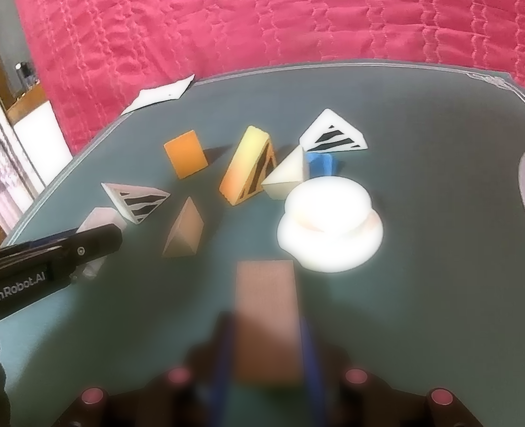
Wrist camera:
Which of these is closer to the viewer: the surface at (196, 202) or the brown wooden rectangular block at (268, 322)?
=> the brown wooden rectangular block at (268, 322)
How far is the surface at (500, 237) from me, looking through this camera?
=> 142 millimetres
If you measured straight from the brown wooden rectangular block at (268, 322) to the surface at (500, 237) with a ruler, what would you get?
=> 159 millimetres
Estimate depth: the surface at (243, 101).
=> 392 millimetres
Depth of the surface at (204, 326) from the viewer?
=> 149 millimetres
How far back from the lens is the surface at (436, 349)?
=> 109 millimetres
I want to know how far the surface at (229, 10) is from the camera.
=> 463 millimetres
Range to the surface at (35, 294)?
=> 90 millimetres
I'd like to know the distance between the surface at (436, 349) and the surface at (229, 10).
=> 598 millimetres
